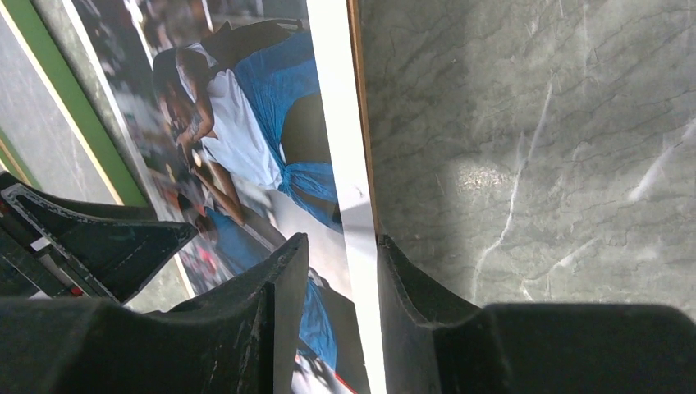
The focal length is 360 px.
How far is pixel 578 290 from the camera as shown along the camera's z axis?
6.76 inches

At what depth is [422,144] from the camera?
18.0cm

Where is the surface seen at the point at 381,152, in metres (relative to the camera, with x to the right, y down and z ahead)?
(0.015, -0.024, 0.196)

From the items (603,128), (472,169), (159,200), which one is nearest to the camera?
(603,128)

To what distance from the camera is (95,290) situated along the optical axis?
0.788 feet

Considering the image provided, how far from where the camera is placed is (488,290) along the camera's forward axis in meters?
0.20

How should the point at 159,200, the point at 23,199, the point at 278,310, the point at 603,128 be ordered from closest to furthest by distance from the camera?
the point at 278,310 → the point at 603,128 → the point at 23,199 → the point at 159,200

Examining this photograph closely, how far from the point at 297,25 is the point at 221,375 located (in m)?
0.16

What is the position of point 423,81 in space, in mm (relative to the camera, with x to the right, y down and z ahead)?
(32, -53, 166)

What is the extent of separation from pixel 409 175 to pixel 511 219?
56 millimetres

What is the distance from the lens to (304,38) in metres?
0.17

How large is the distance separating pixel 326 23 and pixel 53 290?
0.825ft

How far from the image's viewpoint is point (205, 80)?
0.762ft

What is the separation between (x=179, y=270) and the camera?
392 mm

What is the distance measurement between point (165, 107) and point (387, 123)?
186mm

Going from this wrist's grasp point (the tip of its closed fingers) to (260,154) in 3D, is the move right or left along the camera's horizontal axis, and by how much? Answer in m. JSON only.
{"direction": "left", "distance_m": 0.056}

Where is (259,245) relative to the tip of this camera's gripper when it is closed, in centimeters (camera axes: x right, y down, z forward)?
(-6.9, 2.1, 13.3)

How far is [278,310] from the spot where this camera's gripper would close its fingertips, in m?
0.06

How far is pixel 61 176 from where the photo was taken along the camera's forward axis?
475 millimetres

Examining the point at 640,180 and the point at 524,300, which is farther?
the point at 524,300

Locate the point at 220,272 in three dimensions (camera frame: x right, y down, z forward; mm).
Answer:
(-128, 73, 338)

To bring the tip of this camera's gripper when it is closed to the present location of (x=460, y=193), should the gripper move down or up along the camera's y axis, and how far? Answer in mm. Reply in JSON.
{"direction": "up", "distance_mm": 20}

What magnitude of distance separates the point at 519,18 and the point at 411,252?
133mm

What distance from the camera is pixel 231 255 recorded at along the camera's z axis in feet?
1.03

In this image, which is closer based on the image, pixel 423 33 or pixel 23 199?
pixel 423 33

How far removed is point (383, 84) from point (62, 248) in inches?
9.05

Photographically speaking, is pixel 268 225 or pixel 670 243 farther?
pixel 268 225
